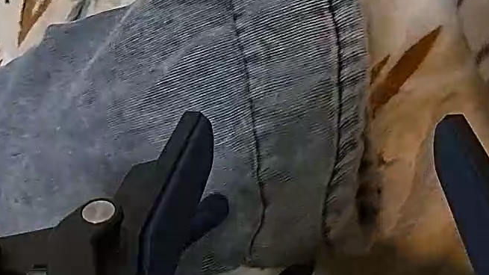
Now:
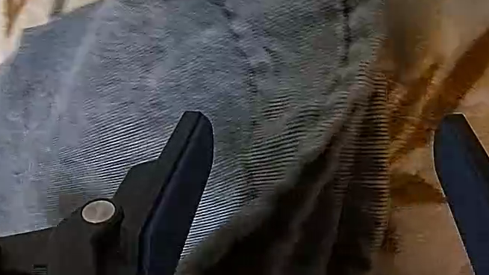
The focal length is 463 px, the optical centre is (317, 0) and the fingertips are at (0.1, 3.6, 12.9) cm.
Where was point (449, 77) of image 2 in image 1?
[392, 70]
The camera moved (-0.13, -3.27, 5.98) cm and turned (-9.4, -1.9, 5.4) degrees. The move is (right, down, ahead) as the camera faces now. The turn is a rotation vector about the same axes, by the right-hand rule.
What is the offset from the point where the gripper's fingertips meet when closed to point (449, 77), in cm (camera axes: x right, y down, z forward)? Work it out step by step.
In image 1: (392, 70)
Lens distortion: small
Without the rotation = (392, 70) rotated by (9.4, 1.9, -5.4) degrees = (410, -14)
Shift in y = -14 - 77 = -91 px
Pixels from centre = -14 - 0 = -14 px
Depth = (focal length * move down - pixels from centre * move ahead) / shift = (463 * (-3.27) - (-14) * 5.98) / (-91) = (-1514.01 - (-83.72)) / (-91) = -1430.29 / (-91) = 15.7 cm
Right of the camera ~ 4.7 cm
Down from the camera ~ 2.7 cm
Offset = (right, down, depth) - fingertips = (4.7, 2.7, 15.7) - (0.1, 3.6, 12.9) = (4.6, -0.9, 2.8) cm
Between the fingers? no
